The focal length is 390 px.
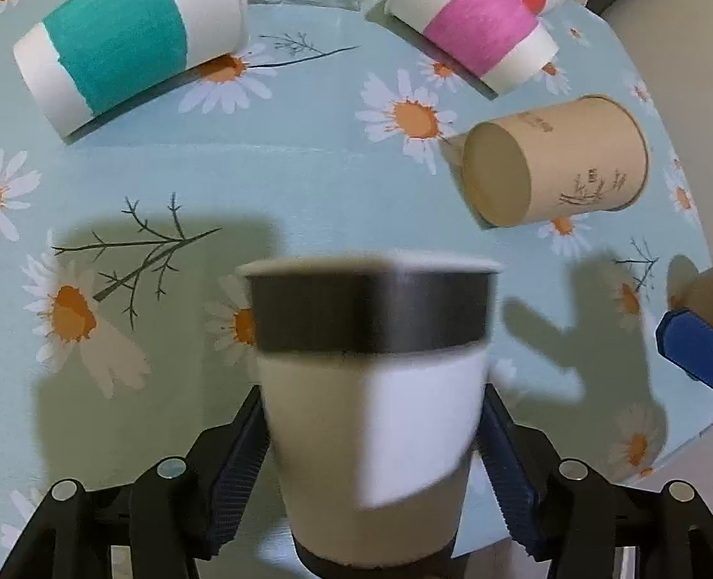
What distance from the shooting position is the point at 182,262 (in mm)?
143

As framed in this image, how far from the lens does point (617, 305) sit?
212mm

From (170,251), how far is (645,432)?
0.29 m

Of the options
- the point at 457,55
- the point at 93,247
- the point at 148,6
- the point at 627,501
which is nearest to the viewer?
the point at 627,501

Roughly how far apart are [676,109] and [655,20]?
0.21 metres

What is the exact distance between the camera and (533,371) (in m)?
0.18

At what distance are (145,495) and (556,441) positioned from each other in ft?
0.61

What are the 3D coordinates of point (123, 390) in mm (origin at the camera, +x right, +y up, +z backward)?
(-87, -37, -124)

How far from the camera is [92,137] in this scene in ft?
0.46

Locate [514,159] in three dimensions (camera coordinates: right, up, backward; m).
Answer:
(0.066, 0.056, -0.152)

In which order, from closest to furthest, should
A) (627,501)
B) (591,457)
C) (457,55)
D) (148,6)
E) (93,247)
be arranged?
(627,501) → (148,6) → (93,247) → (591,457) → (457,55)

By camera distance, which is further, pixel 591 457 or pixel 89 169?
pixel 591 457

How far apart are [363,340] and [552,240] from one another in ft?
0.56

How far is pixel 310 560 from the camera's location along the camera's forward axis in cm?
9.1

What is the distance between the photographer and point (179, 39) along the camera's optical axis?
0.12 meters

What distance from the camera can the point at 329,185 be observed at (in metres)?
0.17

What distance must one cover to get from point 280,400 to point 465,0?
0.701ft

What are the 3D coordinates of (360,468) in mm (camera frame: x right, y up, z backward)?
(1, -40, -81)

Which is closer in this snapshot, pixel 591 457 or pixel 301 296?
pixel 301 296

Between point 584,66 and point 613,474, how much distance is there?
0.35 m

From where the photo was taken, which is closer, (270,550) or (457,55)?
(270,550)

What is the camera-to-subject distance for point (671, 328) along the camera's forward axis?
0.10m

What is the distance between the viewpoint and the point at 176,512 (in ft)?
0.21
